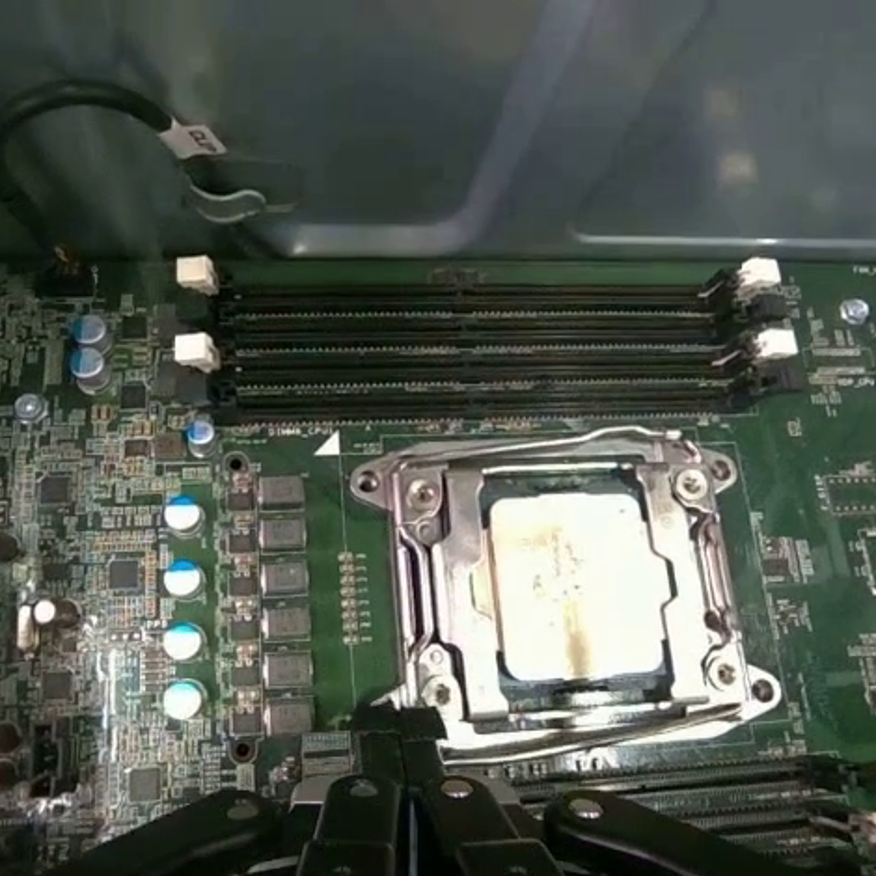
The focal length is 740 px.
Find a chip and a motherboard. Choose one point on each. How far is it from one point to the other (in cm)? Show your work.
Chip: at (282, 578), depth ≈ 17.1 cm
Motherboard: at (235, 545), depth ≈ 17.9 cm
Difference across the image ≈ 1.4 cm
Depth difference = 17.9 − 17.1 = 0.8 cm
Total distance = √(difference across the image² + depth difference²) = √(1.4² + 0.8²) = 1.6 cm
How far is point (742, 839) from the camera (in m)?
0.17
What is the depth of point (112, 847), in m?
0.09
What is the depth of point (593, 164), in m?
0.17
